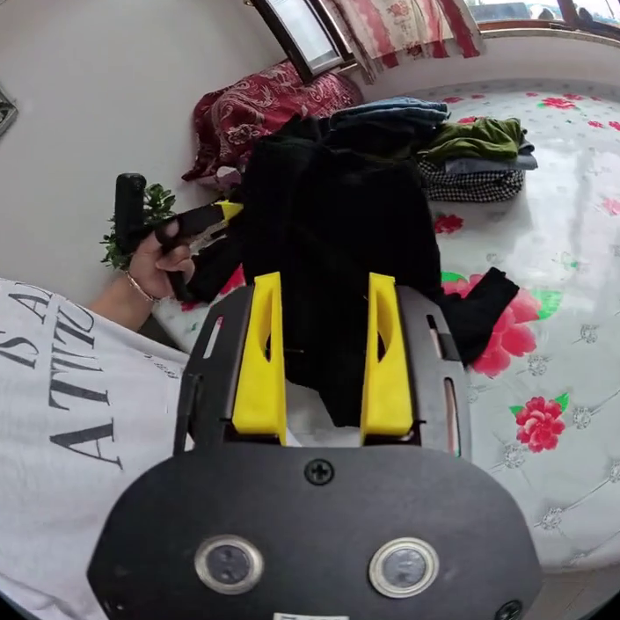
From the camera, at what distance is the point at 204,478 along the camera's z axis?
0.046m

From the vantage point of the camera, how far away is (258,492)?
4.5cm

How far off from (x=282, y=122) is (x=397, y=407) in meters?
1.278

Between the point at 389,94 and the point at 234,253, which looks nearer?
the point at 234,253

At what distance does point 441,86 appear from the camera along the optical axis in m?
0.909

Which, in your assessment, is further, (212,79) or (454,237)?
(212,79)

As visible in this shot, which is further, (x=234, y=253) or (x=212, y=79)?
(x=212, y=79)

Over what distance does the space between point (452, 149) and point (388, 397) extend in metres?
0.529

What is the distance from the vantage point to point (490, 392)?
0.847ft

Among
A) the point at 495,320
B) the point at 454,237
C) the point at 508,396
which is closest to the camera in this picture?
the point at 508,396

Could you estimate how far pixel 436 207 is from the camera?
1.605ft

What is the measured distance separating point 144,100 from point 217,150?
0.509 metres

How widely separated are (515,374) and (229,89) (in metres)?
1.519

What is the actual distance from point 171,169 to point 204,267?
29.31 inches

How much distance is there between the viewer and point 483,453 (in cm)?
22.3

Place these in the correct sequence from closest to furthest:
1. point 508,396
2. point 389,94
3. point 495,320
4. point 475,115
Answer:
1. point 508,396
2. point 495,320
3. point 475,115
4. point 389,94

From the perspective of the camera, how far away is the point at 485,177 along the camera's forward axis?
1.261ft

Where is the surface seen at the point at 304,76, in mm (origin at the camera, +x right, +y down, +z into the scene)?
(-30, -1255, 963)

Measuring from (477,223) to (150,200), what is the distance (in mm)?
973

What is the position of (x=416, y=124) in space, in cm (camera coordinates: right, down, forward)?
(24.4, -41.0, 42.5)

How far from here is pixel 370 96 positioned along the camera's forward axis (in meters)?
1.165

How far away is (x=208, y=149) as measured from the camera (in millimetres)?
1082

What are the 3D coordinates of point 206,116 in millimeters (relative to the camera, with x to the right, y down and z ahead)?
(-562, -1009, 985)
